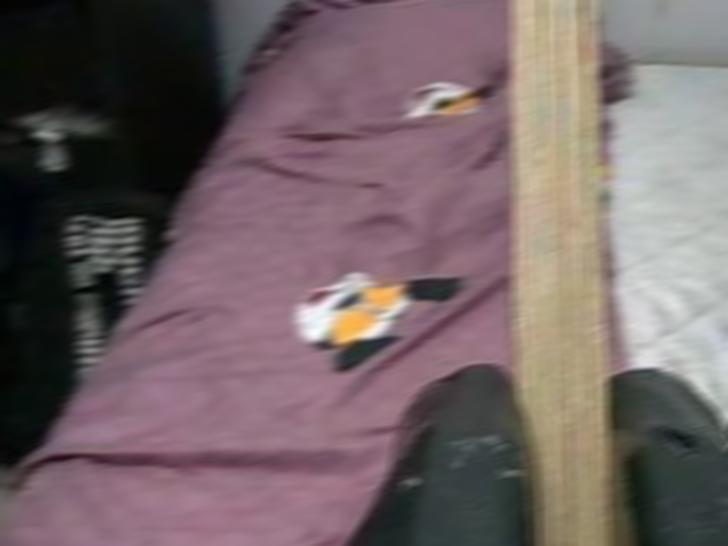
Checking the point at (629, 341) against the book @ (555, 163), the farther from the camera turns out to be the point at (629, 341).
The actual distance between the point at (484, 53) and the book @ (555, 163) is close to 108.8 cm.
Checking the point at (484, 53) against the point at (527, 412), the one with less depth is the point at (527, 412).
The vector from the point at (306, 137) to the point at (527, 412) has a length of 94.4 cm.
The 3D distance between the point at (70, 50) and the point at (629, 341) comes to 71.5 cm.
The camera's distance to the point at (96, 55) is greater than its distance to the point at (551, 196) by 98.1 cm.
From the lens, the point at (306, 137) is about 100.8 cm away.
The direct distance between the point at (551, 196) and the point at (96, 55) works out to 105.5 cm.
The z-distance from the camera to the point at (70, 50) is 107.0 cm.
